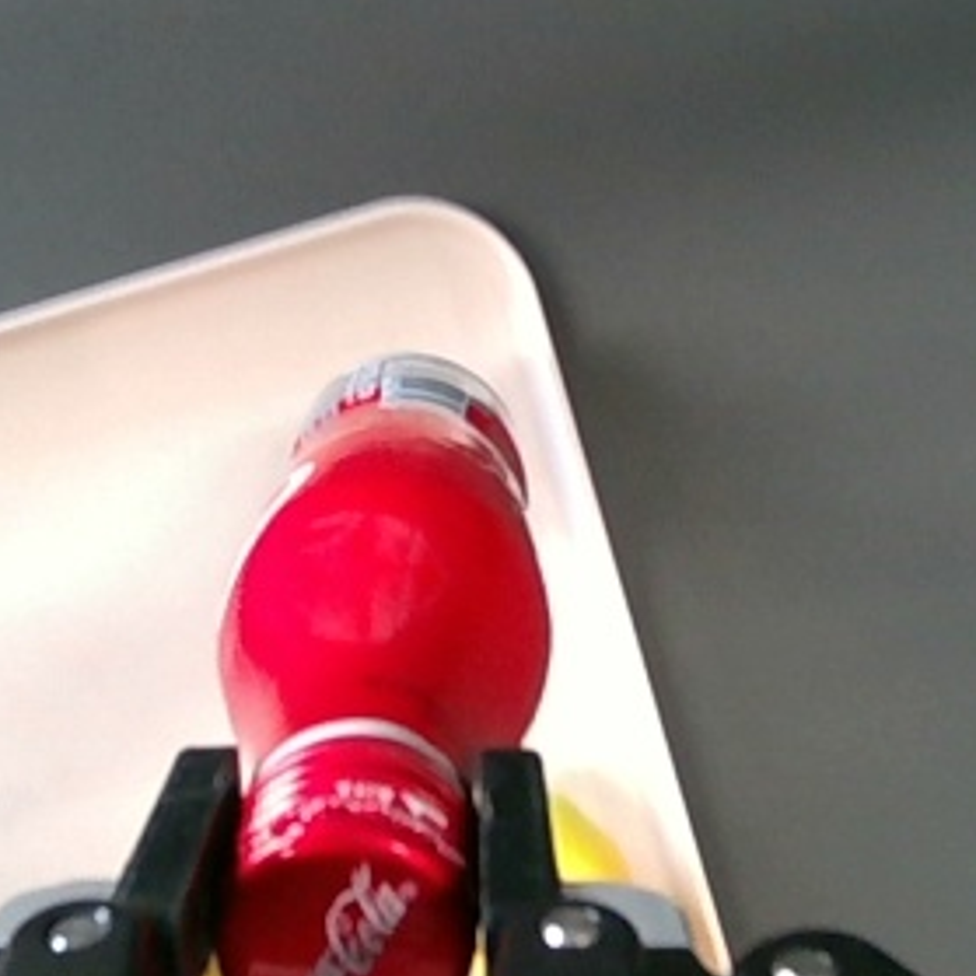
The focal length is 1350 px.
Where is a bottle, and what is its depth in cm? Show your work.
Position in the image: (390, 606)
Endpoints: (228, 701), (536, 704)
Size in pixels = sqrt((536 - 228)**2 + (704 - 701)**2) = 308 px
Real size ~ 4.1 cm
Depth = focal length * real size / size in pixels = 1350 * 4.1 / 308 = 18.0 cm
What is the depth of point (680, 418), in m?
0.368
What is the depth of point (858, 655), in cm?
36.7
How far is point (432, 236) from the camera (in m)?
0.368
